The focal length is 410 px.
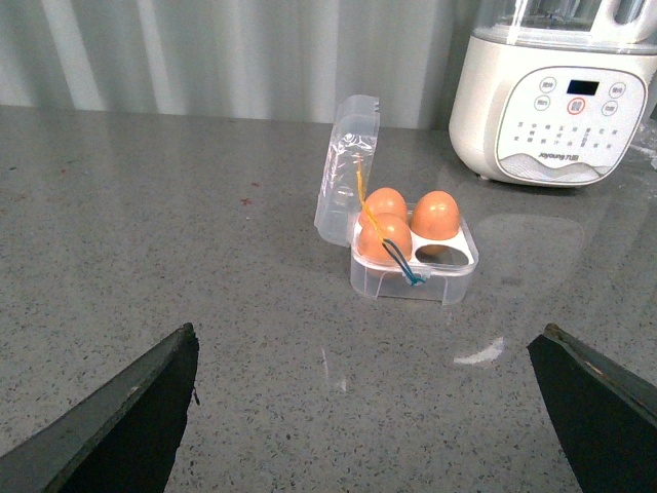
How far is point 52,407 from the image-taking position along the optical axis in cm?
23.2

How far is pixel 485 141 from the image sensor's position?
0.498 metres

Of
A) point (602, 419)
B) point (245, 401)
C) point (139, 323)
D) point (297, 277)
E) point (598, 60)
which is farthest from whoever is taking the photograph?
point (598, 60)

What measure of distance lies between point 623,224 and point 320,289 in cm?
37.0

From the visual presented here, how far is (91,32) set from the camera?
26.83 inches

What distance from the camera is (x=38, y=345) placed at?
0.884ft

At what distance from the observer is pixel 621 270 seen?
37.9 cm

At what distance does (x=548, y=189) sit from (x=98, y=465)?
1.916ft

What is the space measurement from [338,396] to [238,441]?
0.062 m

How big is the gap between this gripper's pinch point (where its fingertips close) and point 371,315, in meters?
0.211

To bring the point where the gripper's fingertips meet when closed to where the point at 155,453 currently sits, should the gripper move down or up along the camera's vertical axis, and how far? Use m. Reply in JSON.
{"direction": "down", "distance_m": 0.018}

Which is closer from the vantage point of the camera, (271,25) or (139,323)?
(139,323)

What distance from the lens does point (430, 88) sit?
71.0 cm

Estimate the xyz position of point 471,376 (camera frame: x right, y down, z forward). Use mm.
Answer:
(93, 80, 265)

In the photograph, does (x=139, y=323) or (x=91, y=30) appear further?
(x=91, y=30)

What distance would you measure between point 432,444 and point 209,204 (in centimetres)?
33.7

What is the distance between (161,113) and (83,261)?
1.618 feet

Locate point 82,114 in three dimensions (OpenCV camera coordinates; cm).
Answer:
(-44.8, -25.3, 74.2)

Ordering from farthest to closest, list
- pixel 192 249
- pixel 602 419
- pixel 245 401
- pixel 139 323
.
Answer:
pixel 192 249 > pixel 139 323 > pixel 245 401 > pixel 602 419

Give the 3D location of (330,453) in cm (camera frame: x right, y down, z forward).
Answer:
(0.1, 10.6, 21.6)

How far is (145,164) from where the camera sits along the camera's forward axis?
1.793 feet

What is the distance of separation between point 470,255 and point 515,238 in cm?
12.1

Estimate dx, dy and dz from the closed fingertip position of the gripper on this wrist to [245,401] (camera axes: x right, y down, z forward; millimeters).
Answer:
(-57, 66, 139)

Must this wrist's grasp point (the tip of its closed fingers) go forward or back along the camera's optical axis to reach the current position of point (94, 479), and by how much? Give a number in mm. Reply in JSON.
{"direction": "back", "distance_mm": 39}

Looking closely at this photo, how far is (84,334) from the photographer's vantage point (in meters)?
0.280

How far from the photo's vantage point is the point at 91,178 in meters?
0.502
